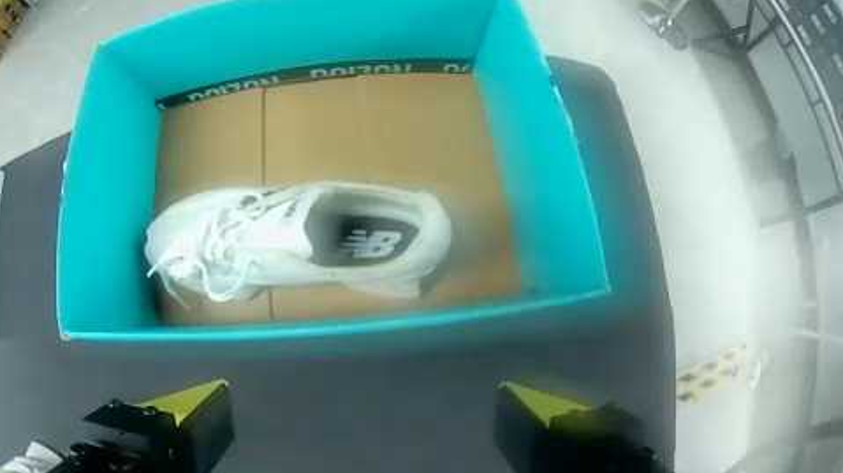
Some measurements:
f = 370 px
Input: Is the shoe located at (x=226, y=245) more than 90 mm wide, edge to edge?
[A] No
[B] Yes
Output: A
